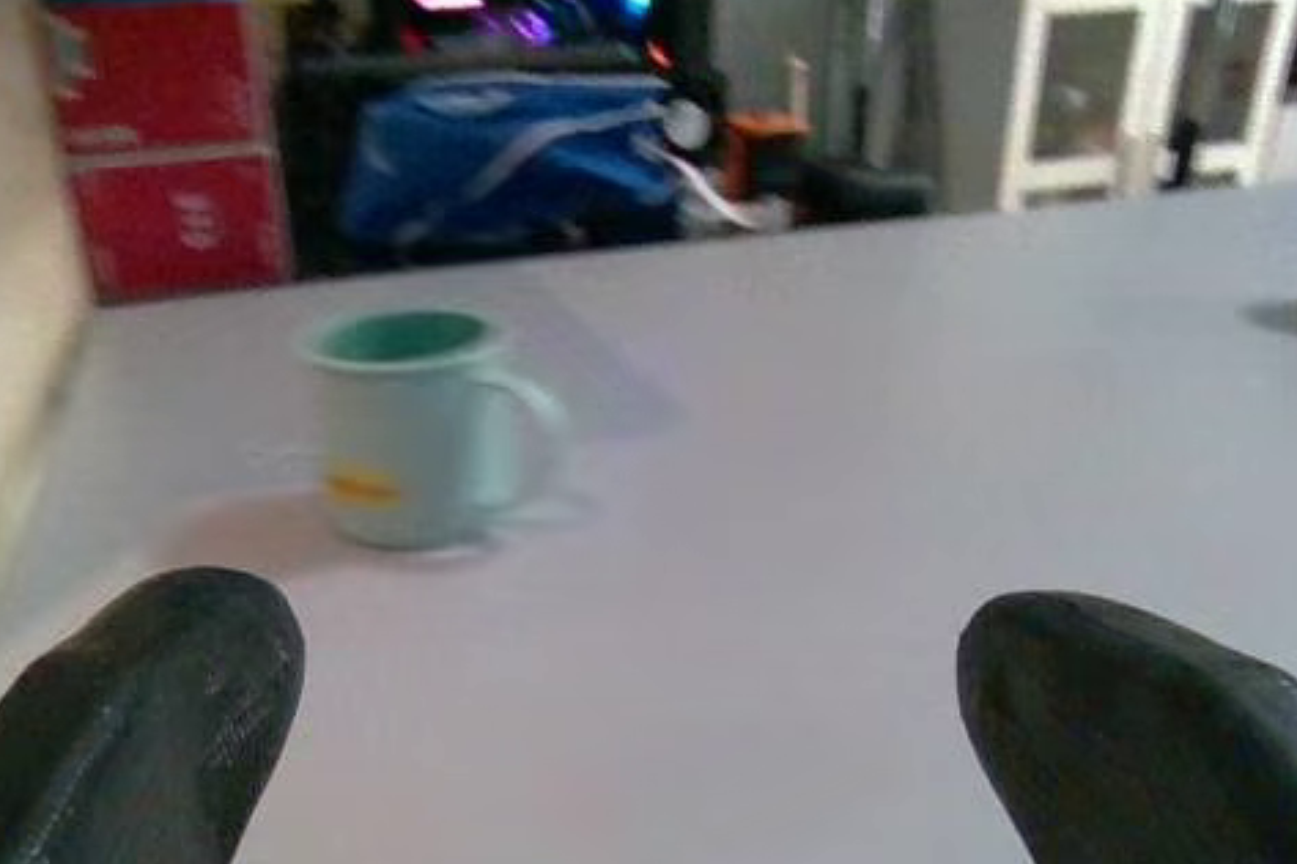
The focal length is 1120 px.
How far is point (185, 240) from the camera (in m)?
0.868
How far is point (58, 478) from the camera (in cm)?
53.2
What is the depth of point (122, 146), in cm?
83.4
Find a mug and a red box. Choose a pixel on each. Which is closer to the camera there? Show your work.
Mug: pixel (418, 393), depth ≈ 41.1 cm
Red box: pixel (182, 223), depth ≈ 86.3 cm
Comparison: 41.1 < 86.3
Closer: mug
